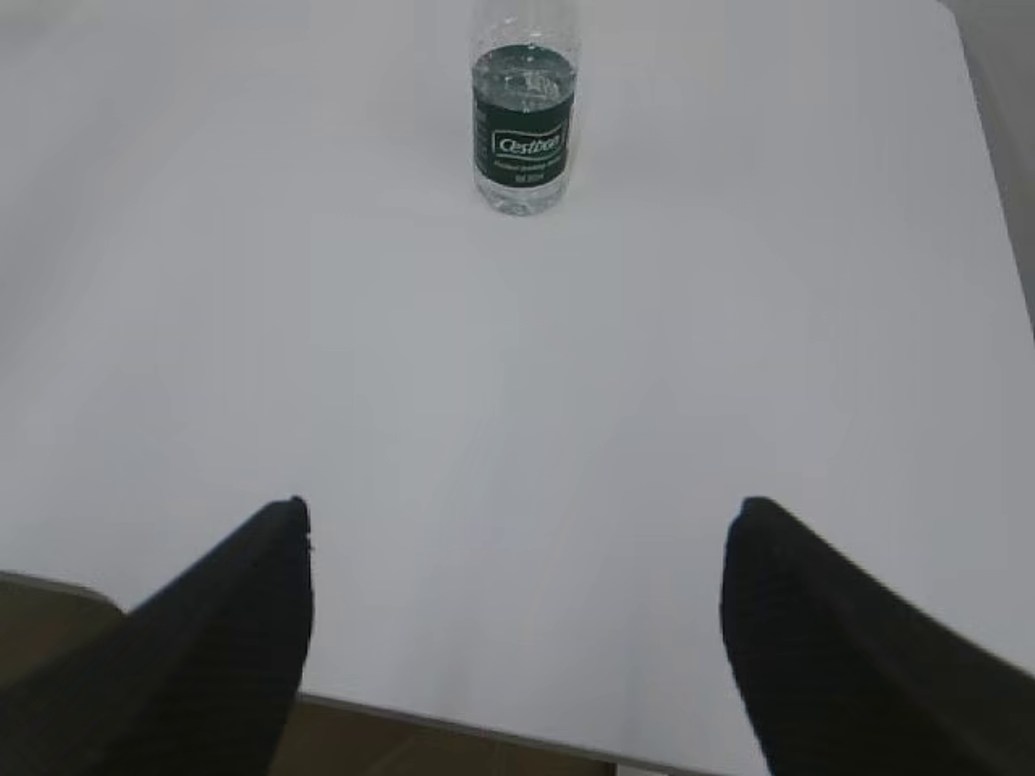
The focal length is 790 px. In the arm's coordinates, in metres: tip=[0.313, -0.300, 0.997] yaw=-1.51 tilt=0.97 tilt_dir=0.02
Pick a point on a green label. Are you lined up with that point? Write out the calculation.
Green label: pixel (519, 146)
Spot straight below the gripper: (468, 722)
Gap right in the picture ≈ 0.024 m
Gap up in the picture ≈ 0.292 m
Picture right, in the arm's axes = (cos(yaw), sin(yaw)) = (cos(-1.51), sin(-1.51)) = (0.061, -0.998)
Picture up, in the arm's axes = (-sin(yaw), cos(yaw)) = (0.998, 0.061)
Move = gap right × picture right + gap up × picture up = 0.024 × (0.061, -0.998) + 0.292 × (0.998, 0.061) = (0.293, -0.006) m
Goal = tip + move = (0.313, -0.300) + (0.293, -0.006) = (0.606, -0.306) m
Distance to move = √(0.293² + (-0.006)²) = 0.293 m
Lined up (within 0.02 m)? 0.293 ≥ 0.02, so no
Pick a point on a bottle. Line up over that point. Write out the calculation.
Bottle: pixel (523, 39)
Spot straight below the gripper: (468, 722)
Gap right in the picture ≈ 0.021 m
Gap up in the picture ≈ 0.308 m
Picture right, in the arm's axes = (cos(yaw), sin(yaw)) = (cos(-1.51), sin(-1.51)) = (0.061, -0.998)
Picture up, in the arm's axes = (-sin(yaw), cos(yaw)) = (0.998, 0.061)
Move = gap right × picture right + gap up × picture up = 0.021 × (0.061, -0.998) + 0.308 × (0.998, 0.061) = (0.309, -0.002) m
Goal = tip + move = (0.313, -0.300) + (0.309, -0.002) = (0.622, -0.302) m
Distance to move = √(0.309² + (-0.002)²) = 0.309 m
Lined up before the move (within 0.02 m)? 0.309 ≥ 0.02, so no
